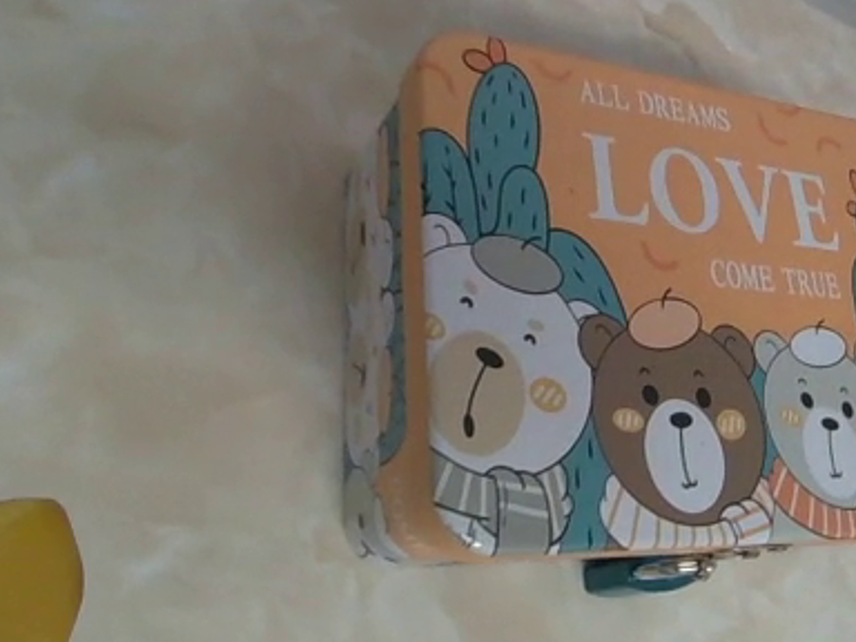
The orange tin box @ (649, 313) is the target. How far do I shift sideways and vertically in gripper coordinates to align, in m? It's 0.034 meters to the right and 0.042 meters down.
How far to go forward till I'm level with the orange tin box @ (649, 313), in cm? 11.9 centimeters ahead.
